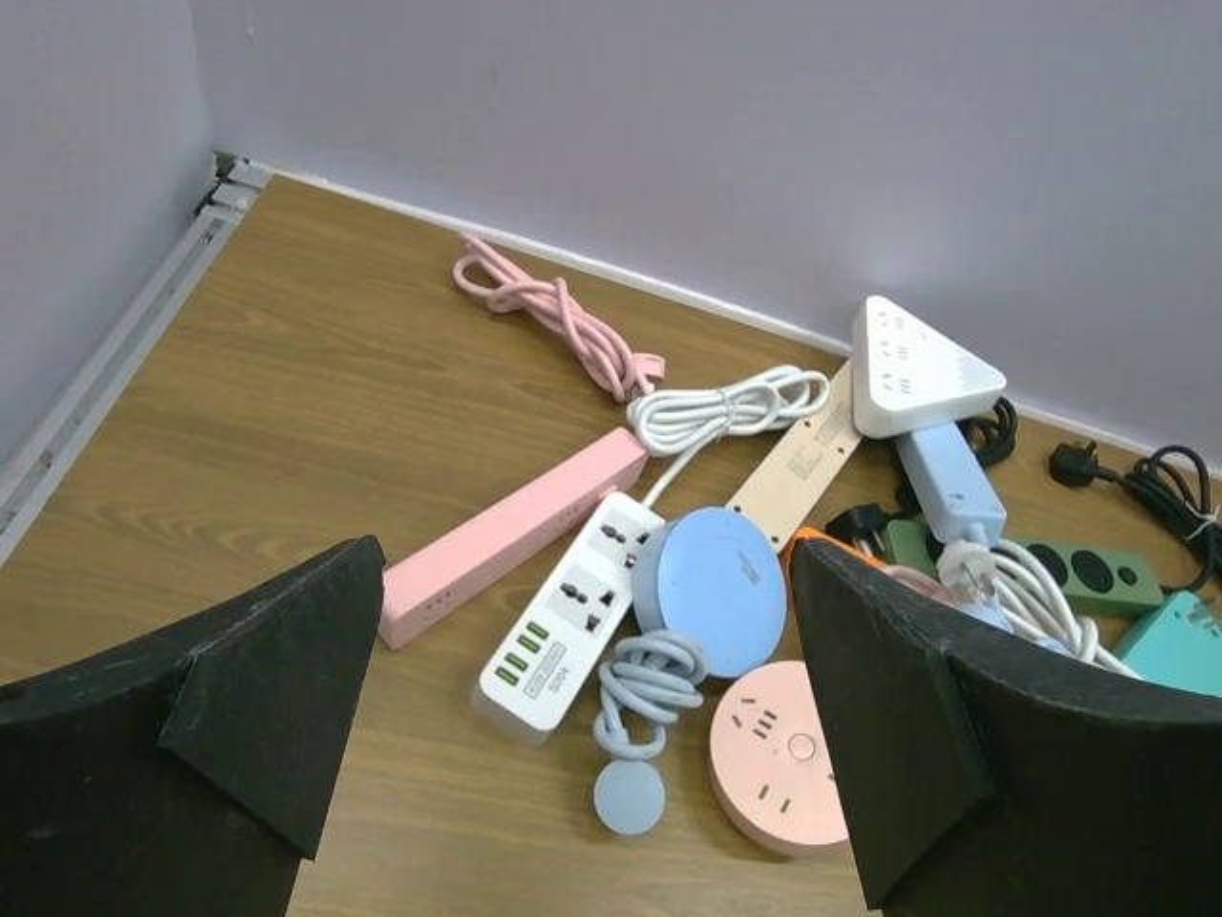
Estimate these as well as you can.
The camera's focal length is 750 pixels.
(1) Is the pink round socket near column 774, row 784 positioned on the right or on the left of the white plug near column 527, row 686, as seen in the image?
A: left B: right
Solution: B
(2) For a robot that picked up the pink round socket near column 774, row 784, which way would it carry it to reach the teal power strip near column 1173, row 648, left or right in the frame?
A: left B: right
Solution: B
(3) Given a 7 centimetres finger opening, is the white plug near column 527, row 686 too wide?
A: No B: Yes
Solution: A
